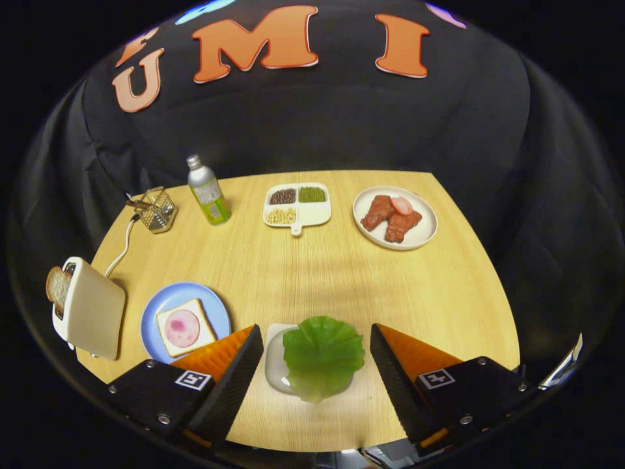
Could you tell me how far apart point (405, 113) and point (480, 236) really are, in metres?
About 0.677 m.
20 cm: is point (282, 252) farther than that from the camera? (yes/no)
Yes.
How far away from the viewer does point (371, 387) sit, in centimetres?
About 23.1 cm.
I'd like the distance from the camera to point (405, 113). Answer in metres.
About 0.469 m.
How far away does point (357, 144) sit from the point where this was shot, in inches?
About 22.8 in.
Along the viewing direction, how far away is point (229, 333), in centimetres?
About 29.3 cm.
